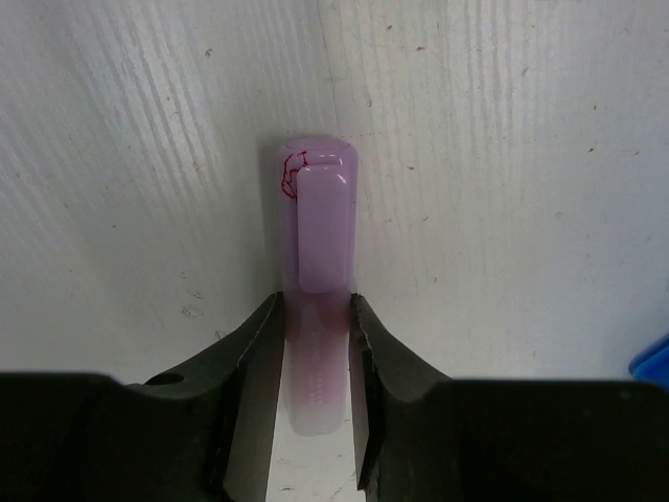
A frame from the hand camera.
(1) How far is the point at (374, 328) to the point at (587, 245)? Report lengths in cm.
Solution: 10.0 cm
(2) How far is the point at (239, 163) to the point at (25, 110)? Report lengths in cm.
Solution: 5.7 cm
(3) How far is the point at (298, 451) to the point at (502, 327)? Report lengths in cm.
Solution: 10.7 cm
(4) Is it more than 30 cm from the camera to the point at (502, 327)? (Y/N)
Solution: N
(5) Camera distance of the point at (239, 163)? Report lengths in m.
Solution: 0.122 m
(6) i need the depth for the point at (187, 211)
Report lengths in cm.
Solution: 12.7 cm
